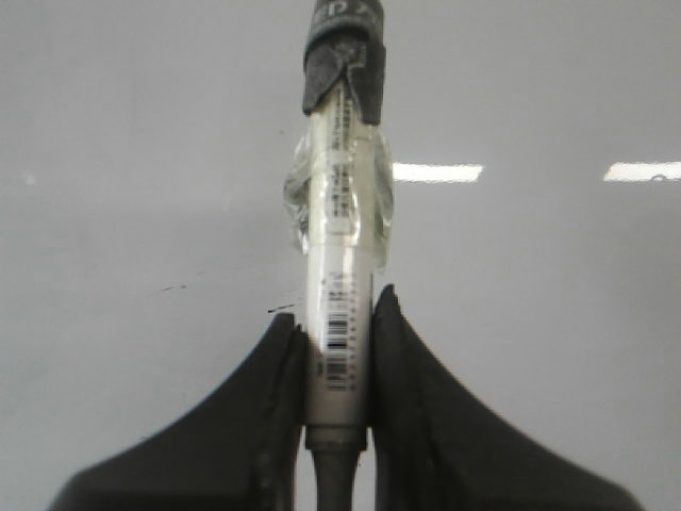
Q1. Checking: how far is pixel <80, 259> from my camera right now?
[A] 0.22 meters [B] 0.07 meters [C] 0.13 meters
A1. [A] 0.22 meters

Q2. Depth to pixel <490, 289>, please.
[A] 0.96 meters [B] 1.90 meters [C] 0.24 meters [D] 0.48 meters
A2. [C] 0.24 meters

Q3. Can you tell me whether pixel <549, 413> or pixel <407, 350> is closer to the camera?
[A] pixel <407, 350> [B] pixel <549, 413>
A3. [A] pixel <407, 350>

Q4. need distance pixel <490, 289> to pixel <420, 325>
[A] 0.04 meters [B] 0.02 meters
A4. [A] 0.04 meters

